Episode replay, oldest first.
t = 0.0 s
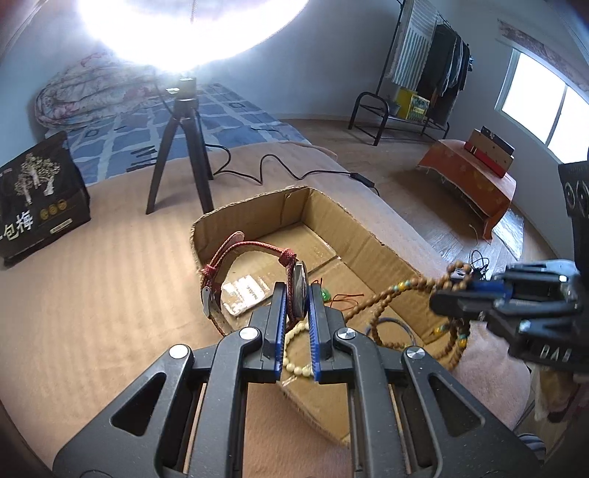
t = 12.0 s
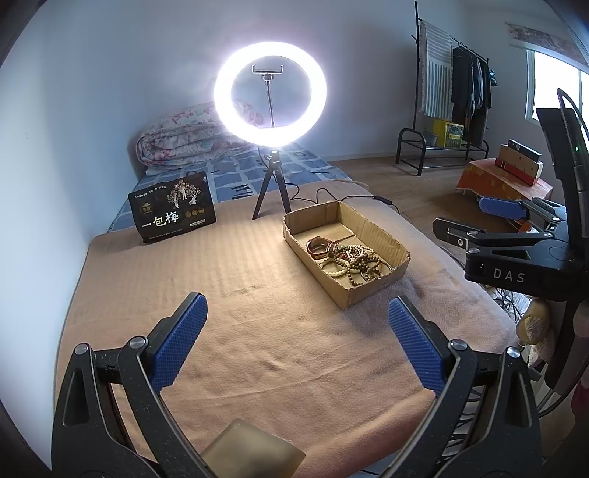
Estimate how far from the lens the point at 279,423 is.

around 22.9 centimetres

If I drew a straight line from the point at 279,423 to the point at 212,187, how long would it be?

around 84.3 centimetres

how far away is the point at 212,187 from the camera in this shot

around 87.1 centimetres

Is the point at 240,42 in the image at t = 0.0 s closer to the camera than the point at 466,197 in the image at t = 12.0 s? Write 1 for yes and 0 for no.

1

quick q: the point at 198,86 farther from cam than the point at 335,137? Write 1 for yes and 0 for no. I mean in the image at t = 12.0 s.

0

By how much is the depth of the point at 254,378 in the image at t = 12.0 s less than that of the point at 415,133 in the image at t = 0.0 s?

217.6 centimetres

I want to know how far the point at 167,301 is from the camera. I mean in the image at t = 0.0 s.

around 20.9 centimetres

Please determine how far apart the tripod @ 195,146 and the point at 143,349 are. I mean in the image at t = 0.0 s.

around 23.6 centimetres

